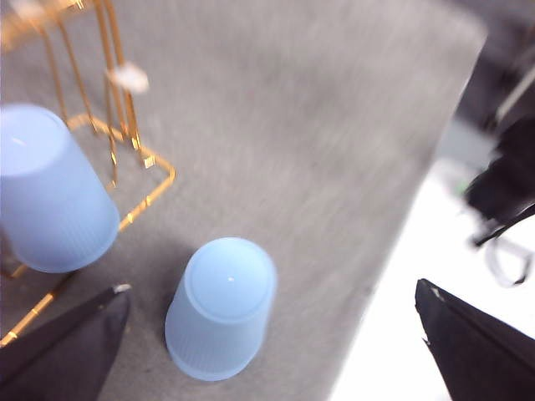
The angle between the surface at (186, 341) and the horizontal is 82°.
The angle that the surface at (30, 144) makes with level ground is 2°.
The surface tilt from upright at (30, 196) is 11°.
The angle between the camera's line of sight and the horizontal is 56°.
